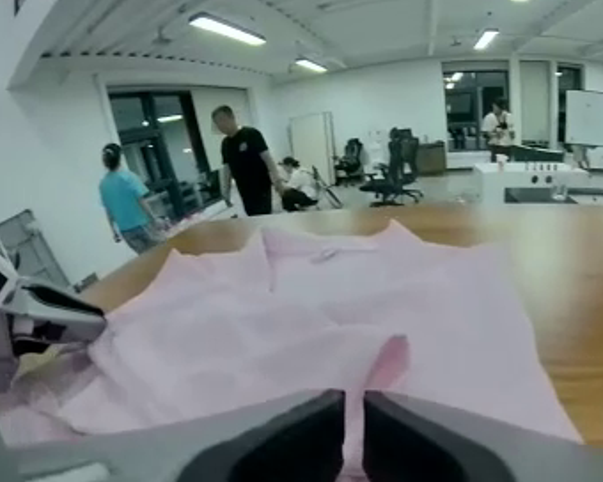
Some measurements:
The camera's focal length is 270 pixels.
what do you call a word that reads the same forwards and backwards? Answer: a palindrome
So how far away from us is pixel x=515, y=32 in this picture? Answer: 3.13 m.
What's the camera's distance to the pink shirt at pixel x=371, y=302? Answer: 0.24 m.
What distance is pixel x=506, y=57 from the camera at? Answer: 3.84 m.
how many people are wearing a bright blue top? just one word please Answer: one
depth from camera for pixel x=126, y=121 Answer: 3.59 m.
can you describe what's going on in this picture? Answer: a piece of light-colored fabric is spread out on a wooden surface, with dark gripper fingers reaching in from the bottom and another robotic-looking part at the left. behind it is a bright white room with several people, some office chairs and big dark windows.
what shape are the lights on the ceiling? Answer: long and narrow, like bars
